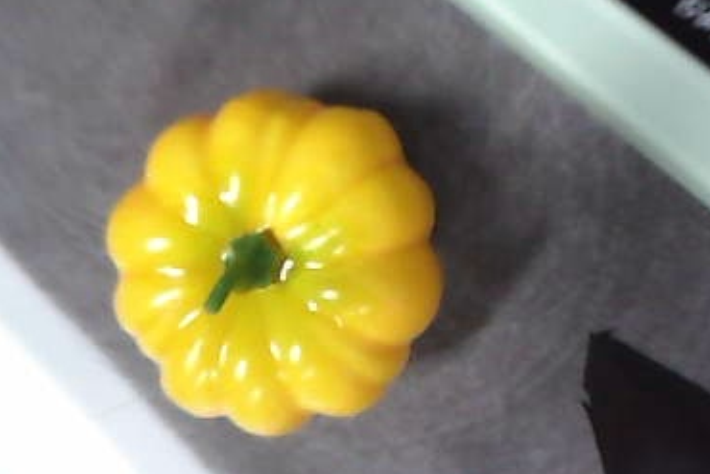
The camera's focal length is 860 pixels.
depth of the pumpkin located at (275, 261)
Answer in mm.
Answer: roughly 194 mm
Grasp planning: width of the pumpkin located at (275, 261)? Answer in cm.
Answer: roughly 7.5 cm
